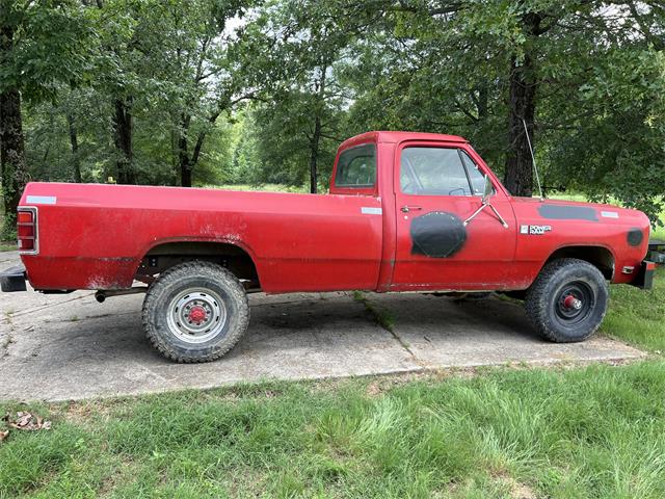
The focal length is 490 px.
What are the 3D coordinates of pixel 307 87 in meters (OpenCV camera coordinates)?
(-0.51, -3.24, 9.82)

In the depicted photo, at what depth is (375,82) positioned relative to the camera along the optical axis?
13.7m

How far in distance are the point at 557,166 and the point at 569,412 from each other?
8.49 metres

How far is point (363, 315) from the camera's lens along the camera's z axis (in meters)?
5.40

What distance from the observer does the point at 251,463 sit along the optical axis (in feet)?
8.28

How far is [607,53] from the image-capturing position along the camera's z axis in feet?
19.9

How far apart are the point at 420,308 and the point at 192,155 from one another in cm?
1898

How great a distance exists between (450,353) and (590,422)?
4.60 feet

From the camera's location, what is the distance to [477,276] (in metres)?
4.44

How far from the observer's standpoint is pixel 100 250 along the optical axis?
11.7ft

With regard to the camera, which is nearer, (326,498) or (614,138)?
(326,498)

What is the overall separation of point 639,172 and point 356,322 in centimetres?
449

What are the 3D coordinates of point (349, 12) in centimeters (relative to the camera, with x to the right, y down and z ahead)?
(28, -386, 800)

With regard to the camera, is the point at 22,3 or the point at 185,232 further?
the point at 22,3

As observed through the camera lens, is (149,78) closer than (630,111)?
No

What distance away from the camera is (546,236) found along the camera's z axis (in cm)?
448

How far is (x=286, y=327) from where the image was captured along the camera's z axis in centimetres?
487

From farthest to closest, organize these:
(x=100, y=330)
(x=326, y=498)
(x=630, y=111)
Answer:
(x=630, y=111)
(x=100, y=330)
(x=326, y=498)

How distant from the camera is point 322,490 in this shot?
2307mm

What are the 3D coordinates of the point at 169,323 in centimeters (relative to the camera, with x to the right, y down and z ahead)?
(-125, 57, 378)

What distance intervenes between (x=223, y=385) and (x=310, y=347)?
1.05 m

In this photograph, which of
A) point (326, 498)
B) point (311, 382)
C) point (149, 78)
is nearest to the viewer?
point (326, 498)

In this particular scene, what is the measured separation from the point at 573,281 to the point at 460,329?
117 centimetres
